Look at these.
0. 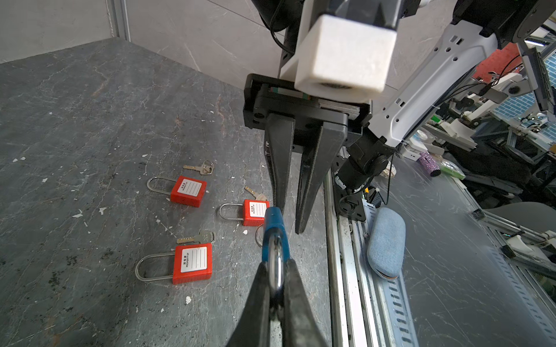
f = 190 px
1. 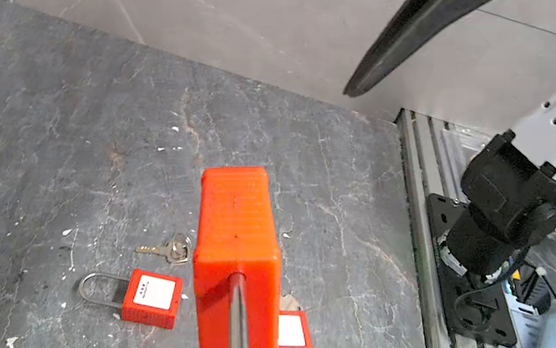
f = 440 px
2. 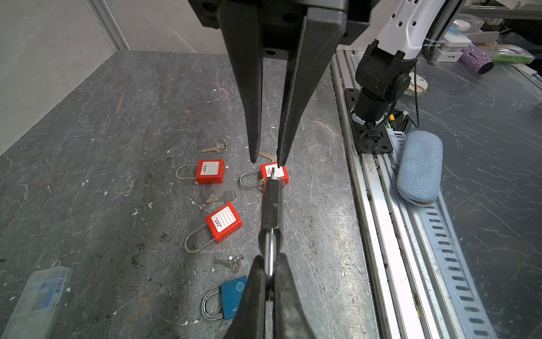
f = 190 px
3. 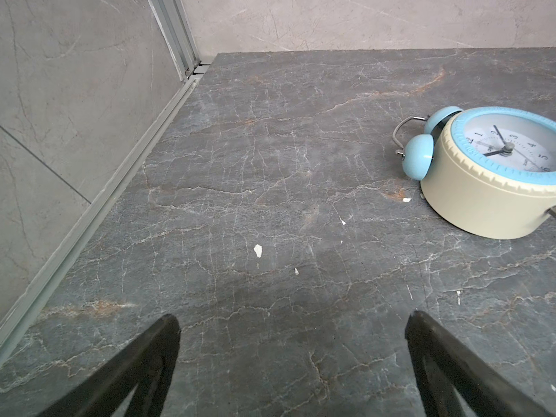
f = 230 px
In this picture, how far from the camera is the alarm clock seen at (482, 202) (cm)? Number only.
14.2
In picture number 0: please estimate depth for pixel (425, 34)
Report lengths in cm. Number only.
56.0
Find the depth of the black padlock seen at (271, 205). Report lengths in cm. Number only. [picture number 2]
9.7
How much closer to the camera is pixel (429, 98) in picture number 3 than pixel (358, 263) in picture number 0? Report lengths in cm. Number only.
9.9
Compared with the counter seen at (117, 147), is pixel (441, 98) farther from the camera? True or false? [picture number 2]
true
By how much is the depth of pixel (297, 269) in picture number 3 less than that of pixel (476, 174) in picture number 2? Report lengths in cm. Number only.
18.5
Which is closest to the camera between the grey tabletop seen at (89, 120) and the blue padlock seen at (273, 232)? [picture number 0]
blue padlock
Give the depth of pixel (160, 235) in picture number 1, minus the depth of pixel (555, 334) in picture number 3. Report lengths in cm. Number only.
31.2
